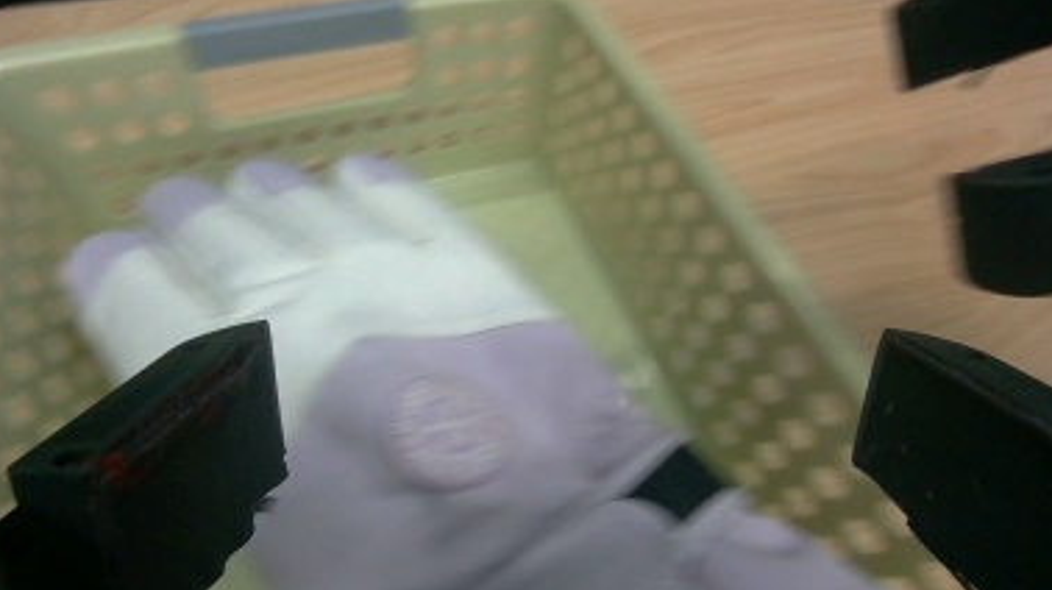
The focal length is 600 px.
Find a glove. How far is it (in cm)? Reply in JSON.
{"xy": [452, 544], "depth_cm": 12.9}
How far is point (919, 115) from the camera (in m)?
0.341
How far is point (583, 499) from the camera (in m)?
0.137
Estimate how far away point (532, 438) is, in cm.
14.9
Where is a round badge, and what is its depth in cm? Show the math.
Location: (452, 438)
Edges: (393, 434), (510, 434)
Apparent size = 510 - 393 = 117 px
True size ≈ 2.9 cm
Depth = focal length · true size / apparent size = 600 · 2.9 / 117 = 14.9 cm
